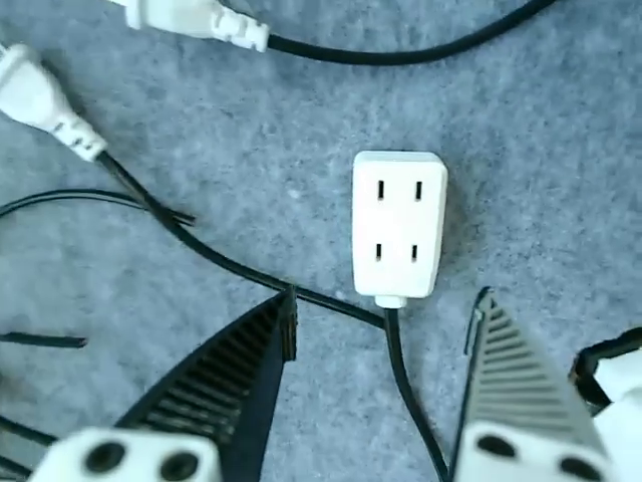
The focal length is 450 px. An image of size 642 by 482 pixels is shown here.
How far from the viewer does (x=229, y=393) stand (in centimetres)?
9.1

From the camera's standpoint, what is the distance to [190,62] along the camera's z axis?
149 millimetres

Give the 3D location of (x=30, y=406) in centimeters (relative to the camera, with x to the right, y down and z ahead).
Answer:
(-14.3, 8.1, 22.4)

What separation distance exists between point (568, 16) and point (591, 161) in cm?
4.8

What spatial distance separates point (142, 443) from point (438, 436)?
17.1 centimetres

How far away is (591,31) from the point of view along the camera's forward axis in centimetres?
13.7

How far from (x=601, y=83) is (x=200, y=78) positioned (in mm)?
129

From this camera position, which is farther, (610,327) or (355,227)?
(610,327)

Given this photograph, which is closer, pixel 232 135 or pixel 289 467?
pixel 232 135

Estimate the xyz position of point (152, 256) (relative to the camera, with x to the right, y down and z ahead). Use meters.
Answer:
(-0.068, 0.006, 0.182)

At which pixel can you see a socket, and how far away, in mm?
(400, 226), 151 mm

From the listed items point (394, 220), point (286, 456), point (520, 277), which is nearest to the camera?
point (394, 220)

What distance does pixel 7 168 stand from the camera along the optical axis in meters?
0.17

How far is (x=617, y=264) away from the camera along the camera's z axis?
16.9 centimetres

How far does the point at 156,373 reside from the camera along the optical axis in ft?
0.68

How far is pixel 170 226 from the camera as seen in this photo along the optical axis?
167 mm

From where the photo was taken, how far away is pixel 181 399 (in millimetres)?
88

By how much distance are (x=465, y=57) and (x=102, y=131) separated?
126 millimetres
